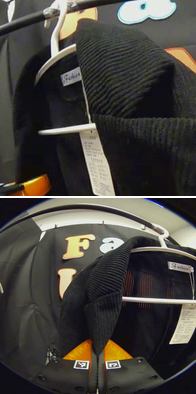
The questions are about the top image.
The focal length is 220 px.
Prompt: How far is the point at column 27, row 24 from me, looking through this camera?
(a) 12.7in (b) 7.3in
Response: a

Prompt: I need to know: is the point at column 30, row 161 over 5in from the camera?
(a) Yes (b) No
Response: a

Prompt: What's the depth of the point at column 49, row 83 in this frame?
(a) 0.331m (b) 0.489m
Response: a

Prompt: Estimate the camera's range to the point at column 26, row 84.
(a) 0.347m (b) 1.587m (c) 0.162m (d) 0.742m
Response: a

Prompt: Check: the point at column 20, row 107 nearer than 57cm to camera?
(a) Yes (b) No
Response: a

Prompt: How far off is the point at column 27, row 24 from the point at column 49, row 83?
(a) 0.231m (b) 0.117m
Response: b

